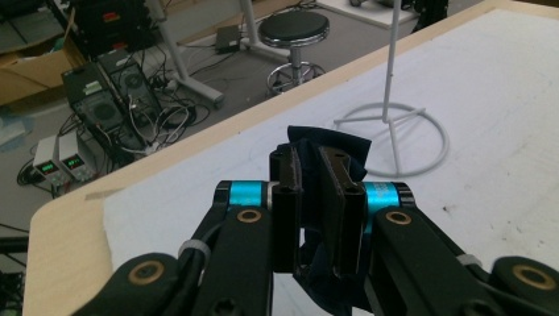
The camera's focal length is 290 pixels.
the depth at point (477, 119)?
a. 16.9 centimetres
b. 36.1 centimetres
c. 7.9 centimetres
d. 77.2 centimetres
b.
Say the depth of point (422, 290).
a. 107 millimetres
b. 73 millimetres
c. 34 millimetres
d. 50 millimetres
d.
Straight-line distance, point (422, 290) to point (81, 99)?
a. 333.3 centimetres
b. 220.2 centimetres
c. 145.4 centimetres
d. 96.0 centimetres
c.
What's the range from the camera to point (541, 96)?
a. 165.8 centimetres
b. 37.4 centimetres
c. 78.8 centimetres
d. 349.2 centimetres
b.
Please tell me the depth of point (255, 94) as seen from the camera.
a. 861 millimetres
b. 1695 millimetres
b.
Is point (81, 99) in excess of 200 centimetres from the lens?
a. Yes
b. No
b.
